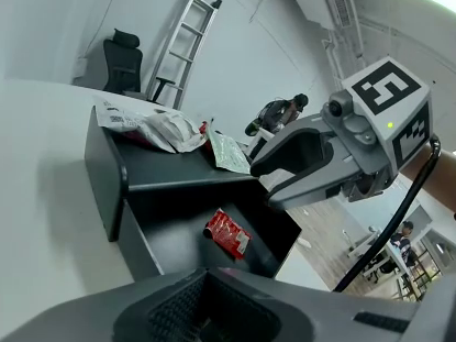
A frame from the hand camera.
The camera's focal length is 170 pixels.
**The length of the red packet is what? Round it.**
~7 centimetres.

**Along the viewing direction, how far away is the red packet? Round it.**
~23 centimetres.

